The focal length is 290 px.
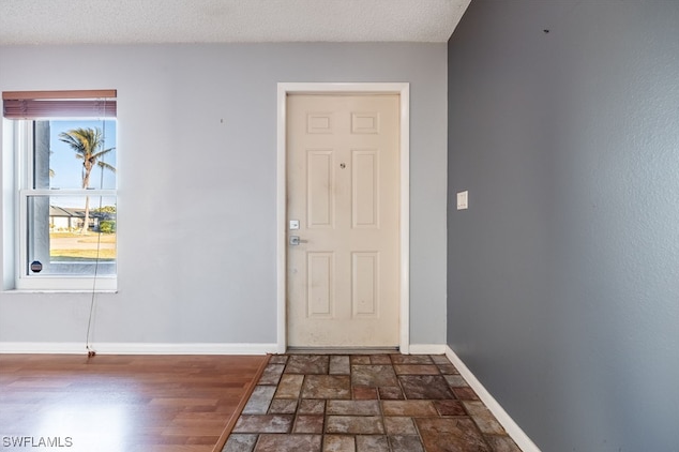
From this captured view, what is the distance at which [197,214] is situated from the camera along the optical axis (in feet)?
7.45

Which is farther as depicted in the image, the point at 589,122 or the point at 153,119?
the point at 153,119

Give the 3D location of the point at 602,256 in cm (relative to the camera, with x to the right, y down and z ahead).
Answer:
(82, 10, 92)

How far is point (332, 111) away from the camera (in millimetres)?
2309

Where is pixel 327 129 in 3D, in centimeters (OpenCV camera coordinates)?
(-10, -76, 230)

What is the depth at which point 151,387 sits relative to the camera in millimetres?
1818

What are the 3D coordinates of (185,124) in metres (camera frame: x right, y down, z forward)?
(-1.18, -0.77, 2.26)

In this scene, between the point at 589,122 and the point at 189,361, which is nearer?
the point at 589,122

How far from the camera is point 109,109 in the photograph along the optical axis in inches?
90.7

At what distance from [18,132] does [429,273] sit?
346cm

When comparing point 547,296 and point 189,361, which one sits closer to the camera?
point 547,296

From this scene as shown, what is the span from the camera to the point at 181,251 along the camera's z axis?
7.47 ft

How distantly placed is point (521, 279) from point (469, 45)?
1.48 metres

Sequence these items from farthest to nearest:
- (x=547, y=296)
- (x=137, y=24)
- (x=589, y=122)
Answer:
(x=137, y=24) → (x=547, y=296) → (x=589, y=122)

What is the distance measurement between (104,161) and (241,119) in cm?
118

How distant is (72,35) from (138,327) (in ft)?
7.29

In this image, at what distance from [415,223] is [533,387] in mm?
1254

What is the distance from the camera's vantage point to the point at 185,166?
226 cm

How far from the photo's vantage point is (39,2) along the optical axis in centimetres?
185

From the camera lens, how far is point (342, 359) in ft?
7.11

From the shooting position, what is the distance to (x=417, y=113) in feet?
7.37

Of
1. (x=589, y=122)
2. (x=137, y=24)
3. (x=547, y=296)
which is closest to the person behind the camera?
(x=589, y=122)

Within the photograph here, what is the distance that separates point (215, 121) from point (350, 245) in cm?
141
